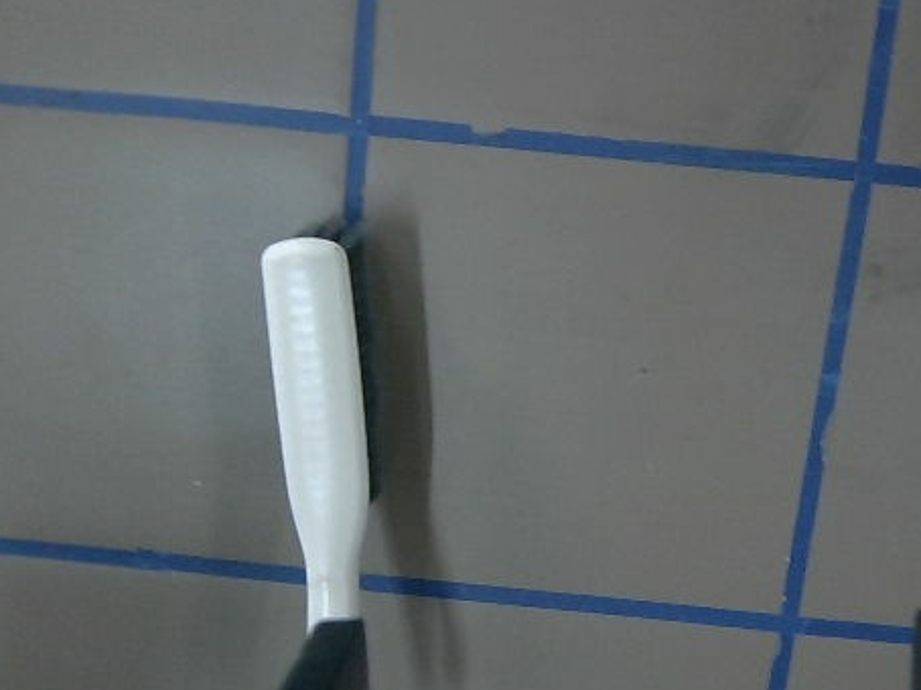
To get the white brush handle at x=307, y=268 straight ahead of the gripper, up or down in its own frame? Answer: You'd move up.
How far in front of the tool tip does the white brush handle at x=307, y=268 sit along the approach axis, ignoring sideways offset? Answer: Around 10.0 in forward.
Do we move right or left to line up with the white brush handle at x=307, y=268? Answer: left
